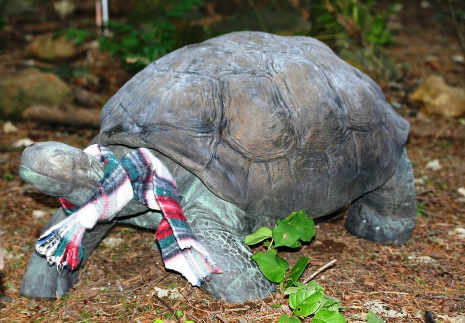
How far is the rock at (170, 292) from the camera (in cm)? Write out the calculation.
Edges: (153, 292), (181, 293)
Real size ~ 18.9 cm
Apparent size = sqrt((181 - 153)**2 + (293 - 292)**2) = 28 px
Focal length ~ 500 px
Distance = focal length * real size / apparent size = 500 * 18.9 / 28 = 337.5 cm
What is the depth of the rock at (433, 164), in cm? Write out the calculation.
Edges: (425, 165), (441, 165)
Real size ~ 18.2 cm
Apparent size = 441 - 425 = 16 px
Distance = focal length * real size / apparent size = 500 * 18.2 / 16 = 568.8 cm
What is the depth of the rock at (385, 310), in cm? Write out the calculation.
Edges: (365, 302), (405, 316)
Real size ~ 27.4 cm
Apparent size = sqrt((405 - 365)**2 + (316 - 302)**2) = 42 px
Distance = focal length * real size / apparent size = 500 * 27.4 / 42 = 326.2 cm
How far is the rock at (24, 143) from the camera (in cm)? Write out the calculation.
Edges: (12, 145), (33, 141)
Real size ~ 26.3 cm
Apparent size = sqrt((33 - 12)**2 + (145 - 141)**2) = 21 px
Distance = focal length * real size / apparent size = 500 * 26.3 / 21 = 626.2 cm
